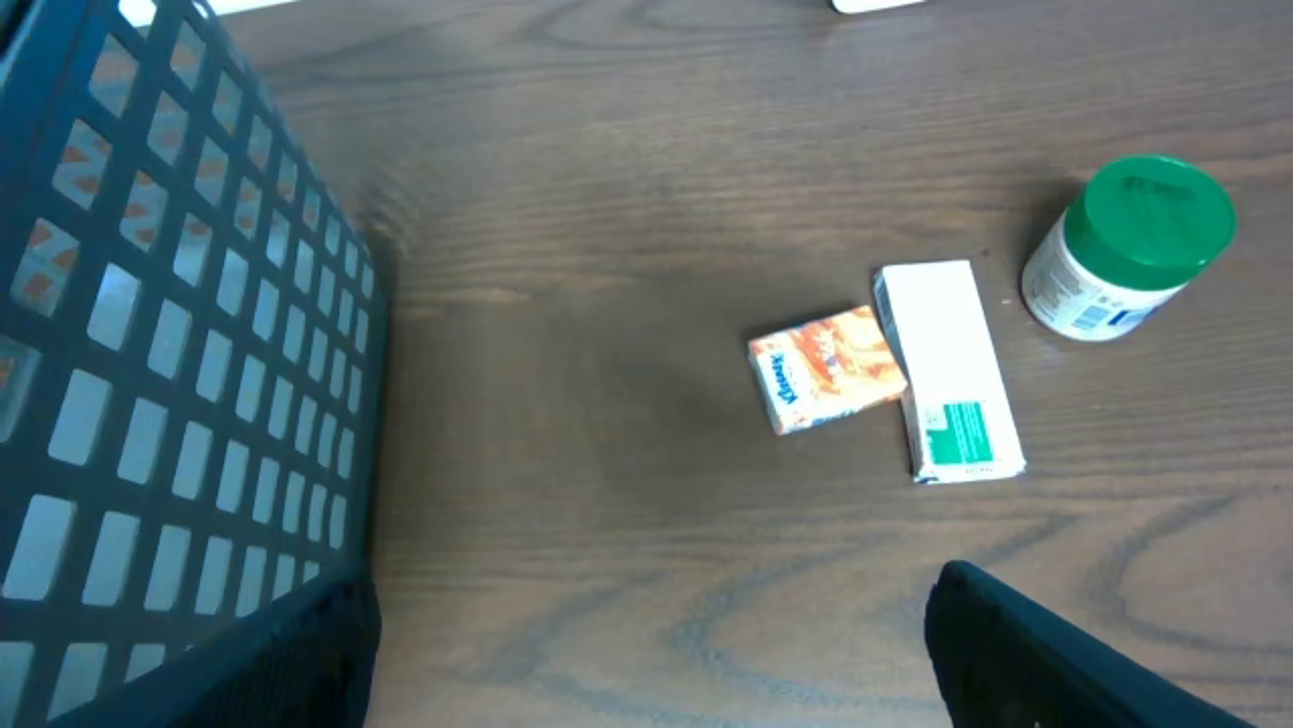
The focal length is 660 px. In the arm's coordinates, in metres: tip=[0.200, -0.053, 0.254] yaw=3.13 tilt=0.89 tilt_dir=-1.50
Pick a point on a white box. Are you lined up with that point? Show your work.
White box: at (962, 437)
Where the gripper would land, going straight down: (700, 645)
Error right in the image ~ 0.139 m
Error up in the image ~ 0.100 m
Image right, in the arm's axes = (cos(yaw), sin(yaw)) = (cos(3.13), sin(3.13)) = (-1.000, 0.012)
Image up, in the arm's axes = (-sin(yaw), cos(yaw)) = (-0.012, -1.000)
Move = error right * image right + error up * image up = 0.139 * (-1.000, 0.012) + 0.100 * (-0.012, -1.000) = (-0.140, -0.098) m
Target = tip + move = (0.200, -0.053) + (-0.140, -0.098) = (0.060, -0.151) m
Length of the move = sqrt((-0.140)**2 + (-0.098)**2) = 0.171 m
Lined up (within 0.02 m)? 0.171 >= 0.02, so no
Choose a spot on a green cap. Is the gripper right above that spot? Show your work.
Green cap: at (1152, 223)
Where the gripper would land, going straight down: (700, 645)
Error right in the image ~ 0.223 m
Error up in the image ~ 0.185 m
Image right, in the arm's axes = (cos(yaw), sin(yaw)) = (cos(3.13), sin(3.13)) = (-1.000, 0.012)
Image up, in the arm's axes = (-sin(yaw), cos(yaw)) = (-0.012, -1.000)
Move = error right * image right + error up * image up = 0.223 * (-1.000, 0.012) + 0.185 * (-0.012, -1.000) = (-0.225, -0.182) m
Target = tip + move = (0.200, -0.053) + (-0.225, -0.182) = (-0.025, -0.235) m
Length of the move = sqrt((-0.225)**2 + (-0.182)**2) = 0.289 m
Lined up (within 0.02 m)? 0.289 >= 0.02, so no
